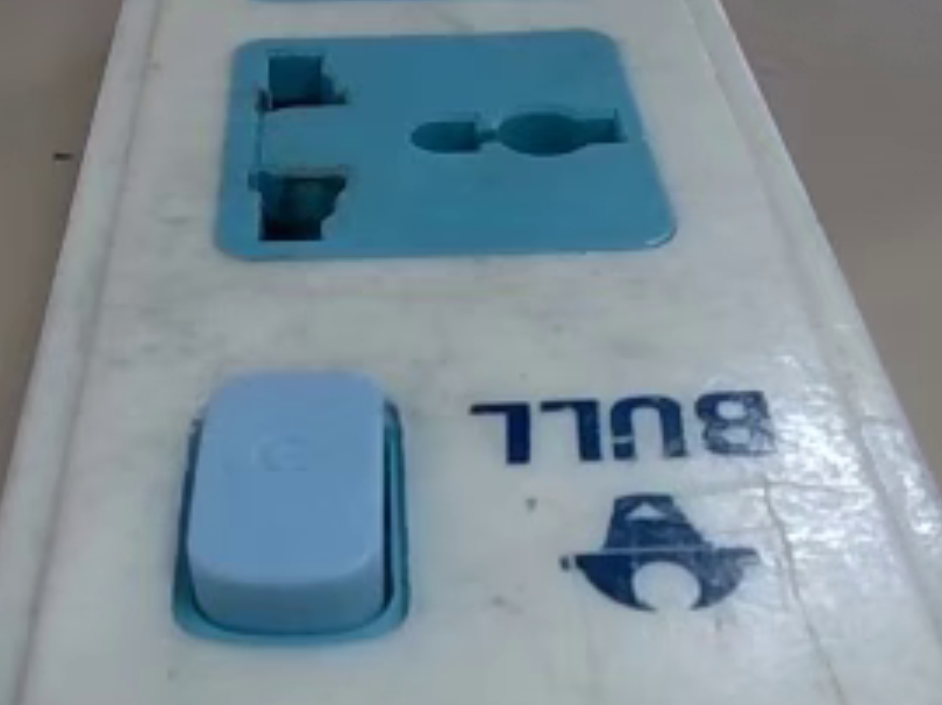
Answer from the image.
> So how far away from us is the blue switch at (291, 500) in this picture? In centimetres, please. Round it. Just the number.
8
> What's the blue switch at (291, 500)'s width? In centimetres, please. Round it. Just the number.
1
